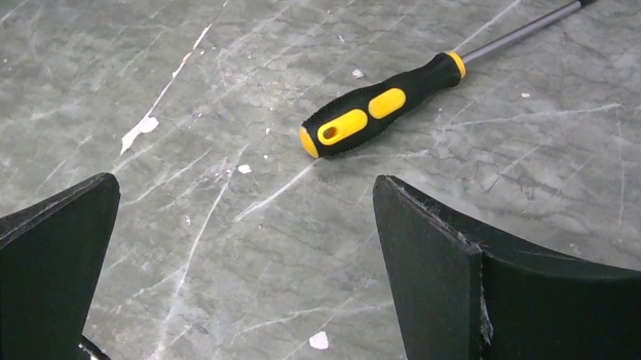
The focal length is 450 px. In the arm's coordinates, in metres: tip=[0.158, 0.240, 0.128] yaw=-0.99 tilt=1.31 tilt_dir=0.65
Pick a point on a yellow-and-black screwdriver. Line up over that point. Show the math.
Yellow-and-black screwdriver: pixel (355, 116)
Where the gripper would land: (307, 247)
Offset right in the picture ≈ 0.035 m
Offset up in the picture ≈ 0.064 m
Picture right, in the arm's axes = (cos(yaw), sin(yaw)) = (cos(-0.99), sin(-0.99)) = (0.549, -0.836)
Picture up, in the arm's axes = (-sin(yaw), cos(yaw)) = (0.836, 0.549)
Move = offset right × picture right + offset up × picture up = 0.035 × (0.549, -0.836) + 0.064 × (0.836, 0.549) = (0.073, 0.006) m
Target = tip + move = (0.158, 0.240) + (0.073, 0.006) = (0.231, 0.246) m
Distance to move = √(0.073² + 0.006²) = 0.073 m
Already lined up (within 0.02 m)? 0.073 ≥ 0.02, so no
